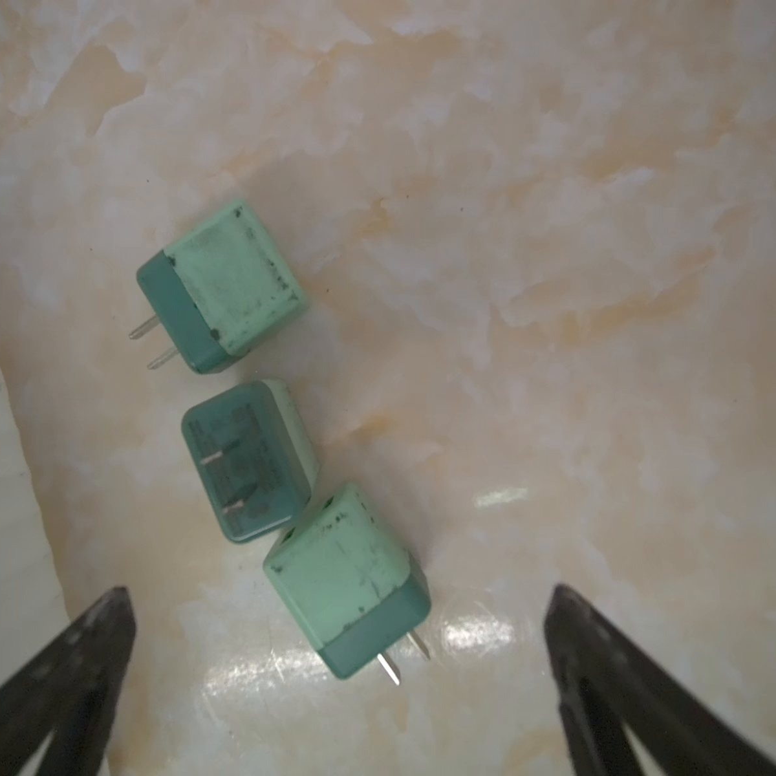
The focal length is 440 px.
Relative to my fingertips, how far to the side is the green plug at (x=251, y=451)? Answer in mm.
28 mm to the left or so.
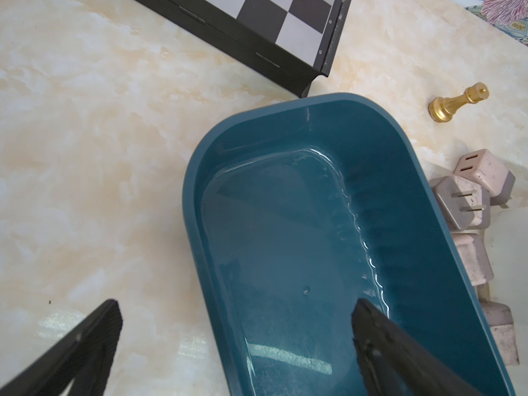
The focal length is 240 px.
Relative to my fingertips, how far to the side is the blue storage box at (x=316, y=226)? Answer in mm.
67 mm to the right or so.
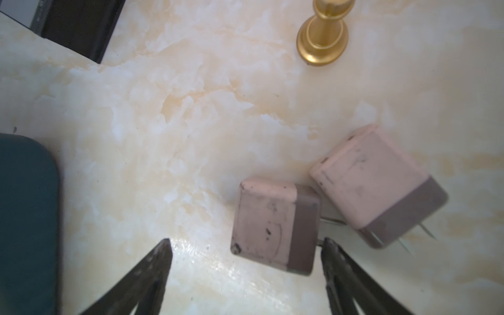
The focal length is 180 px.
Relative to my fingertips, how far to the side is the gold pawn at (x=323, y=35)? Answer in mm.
41 mm to the right or so.
